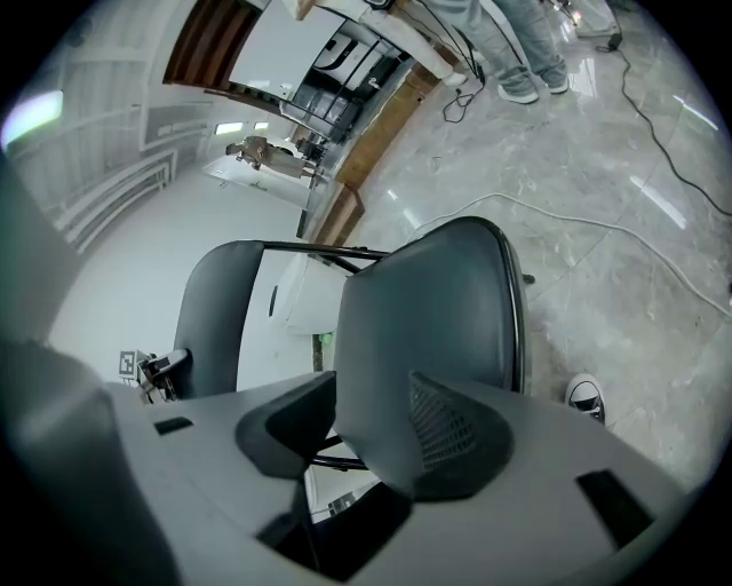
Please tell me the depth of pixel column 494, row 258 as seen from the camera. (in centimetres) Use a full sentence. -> Seen from the camera, pixel column 494, row 258 lies at a depth of 15.6 cm.
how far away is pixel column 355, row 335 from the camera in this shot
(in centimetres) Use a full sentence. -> In camera coordinates, pixel column 355, row 335 has a depth of 35.7 cm.
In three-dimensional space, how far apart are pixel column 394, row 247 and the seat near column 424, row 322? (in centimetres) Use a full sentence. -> Pixel column 394, row 247 and the seat near column 424, row 322 sit about 83.7 cm from each other.
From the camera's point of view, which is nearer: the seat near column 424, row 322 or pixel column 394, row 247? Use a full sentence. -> The nearer to the camera, of the seat near column 424, row 322 and pixel column 394, row 247, is the seat near column 424, row 322.
